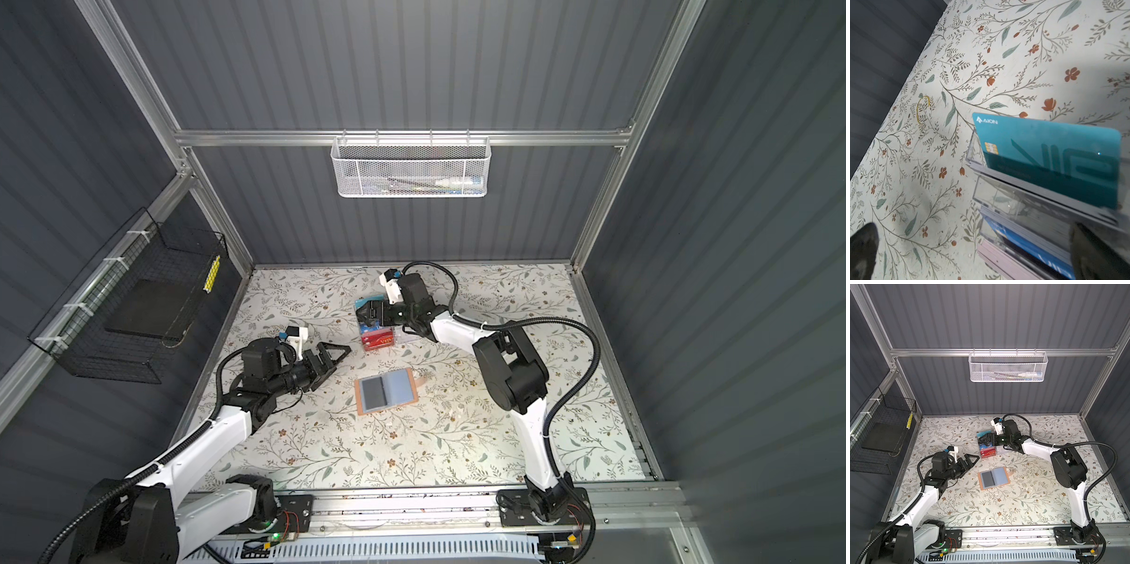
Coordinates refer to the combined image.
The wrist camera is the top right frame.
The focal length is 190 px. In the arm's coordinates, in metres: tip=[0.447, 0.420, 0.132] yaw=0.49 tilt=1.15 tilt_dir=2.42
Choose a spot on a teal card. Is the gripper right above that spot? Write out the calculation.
Teal card: at (1052, 158)
Spot straight below the gripper: (1017, 238)
Offset right in the image ≈ 0.039 m
Offset up in the image ≈ 0.033 m
Image right, in the arm's axes = (cos(yaw), sin(yaw)) = (cos(0.49), sin(0.49)) = (0.882, 0.471)
Image up, in the arm's axes = (-sin(yaw), cos(yaw)) = (-0.471, 0.882)
Move = offset right * image right + offset up * image up = 0.039 * (0.882, 0.471) + 0.033 * (-0.471, 0.882) = (0.019, 0.047) m
New position = tip + move = (0.447, 0.420) + (0.019, 0.047) = (0.466, 0.467) m
Length of the move = sqrt(0.019^2 + 0.047^2) = 0.051 m
Lined up (within 0.02 m)? 0.051 >= 0.02, so no
